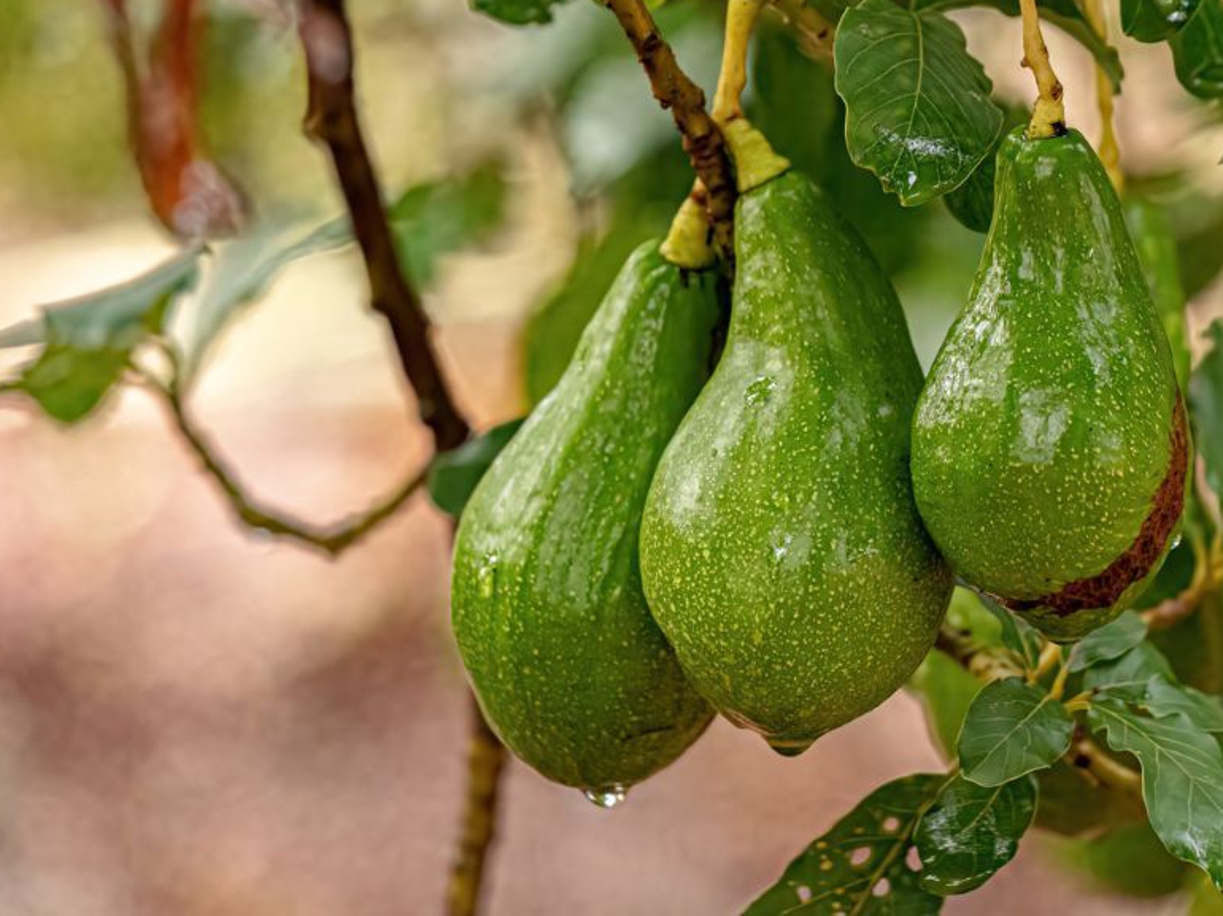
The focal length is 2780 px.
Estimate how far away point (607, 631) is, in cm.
71.0
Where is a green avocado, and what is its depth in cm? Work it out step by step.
Location: (799, 486)
Endpoints: (788, 750), (810, 183)
Span in the image = √((810 - 788)² + (750 - 183)²) = 567 px
Physical span ≈ 13.9 cm
Distance = focal length × physical span / span in the image = 2780 × 13.9 / 567 = 68.2 cm
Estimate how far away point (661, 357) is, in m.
0.735
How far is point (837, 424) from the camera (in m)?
0.685
